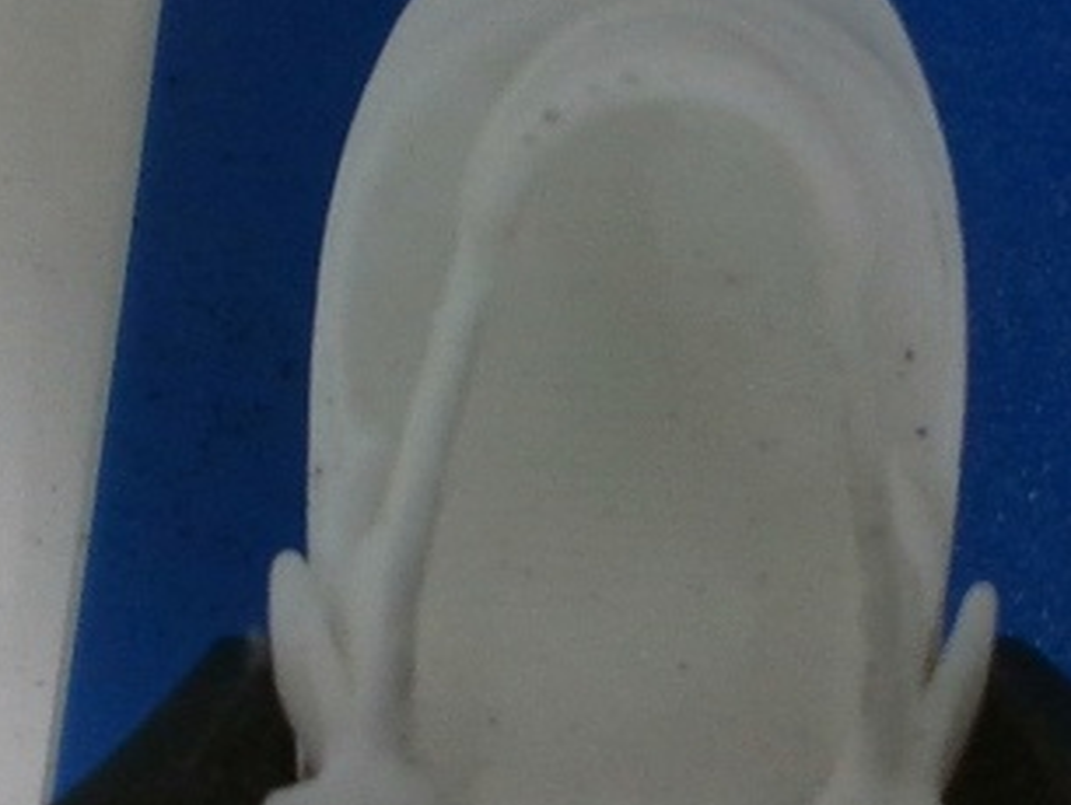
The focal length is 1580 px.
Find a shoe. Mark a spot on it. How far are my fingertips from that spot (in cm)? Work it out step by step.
Where the fingertips would meet: pixel (606, 789), depth: about 11.9 cm
Shoe: pixel (631, 698), depth: about 11.5 cm
Ahead = object depth - fingertip depth = 11.5 - 11.9 = -0.4 cm
Right of the fingertips: about 0.2 cm
Down from the fingertips: about -0.8 cm
Total distance = sqrt(ahead^2 + right^2 + down^2) = sqrt((-0.4)^2 + 0.2^2 + (-0.8)^2) = 0.9 cm
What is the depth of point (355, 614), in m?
0.122
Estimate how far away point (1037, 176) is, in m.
0.128
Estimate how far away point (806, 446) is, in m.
0.120
